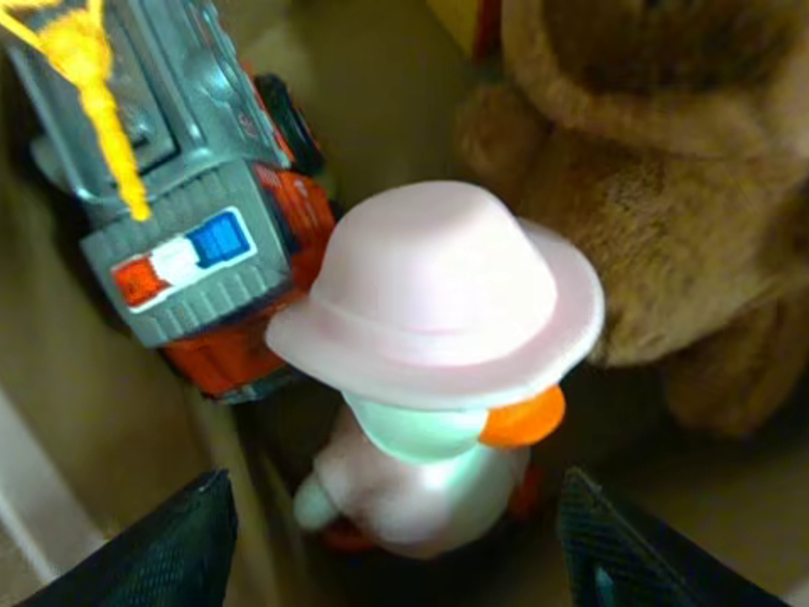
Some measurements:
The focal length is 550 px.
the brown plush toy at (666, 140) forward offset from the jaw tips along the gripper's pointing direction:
0.04 m
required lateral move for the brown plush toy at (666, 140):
Right
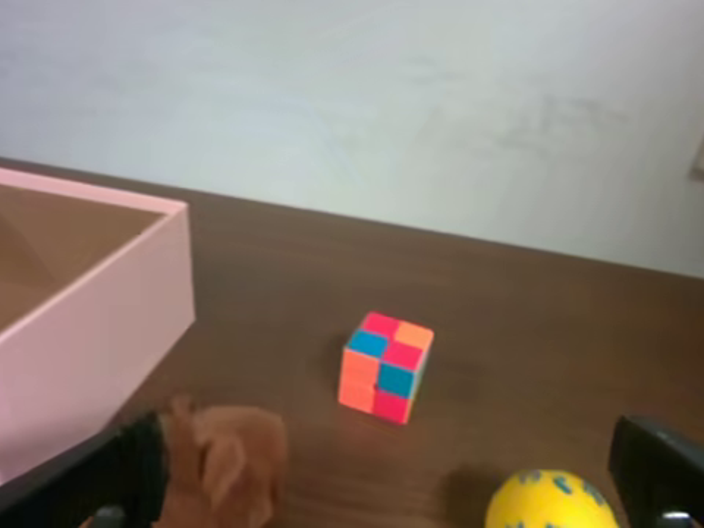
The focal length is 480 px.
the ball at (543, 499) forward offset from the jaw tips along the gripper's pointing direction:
0.08 m
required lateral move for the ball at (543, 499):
Right
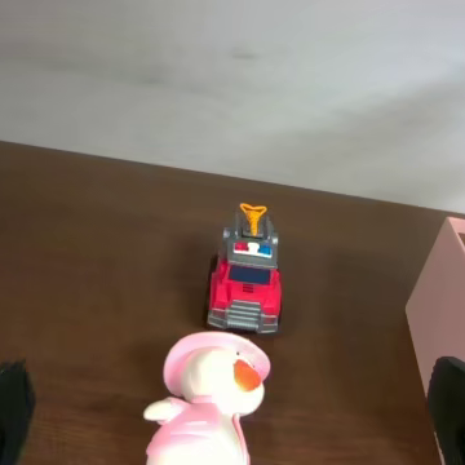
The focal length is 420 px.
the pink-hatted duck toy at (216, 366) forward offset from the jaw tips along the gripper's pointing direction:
0.11 m
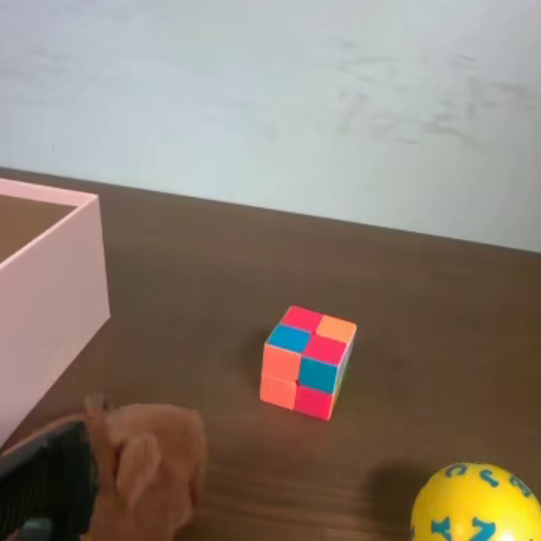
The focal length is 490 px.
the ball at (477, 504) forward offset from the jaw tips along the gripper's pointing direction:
0.08 m
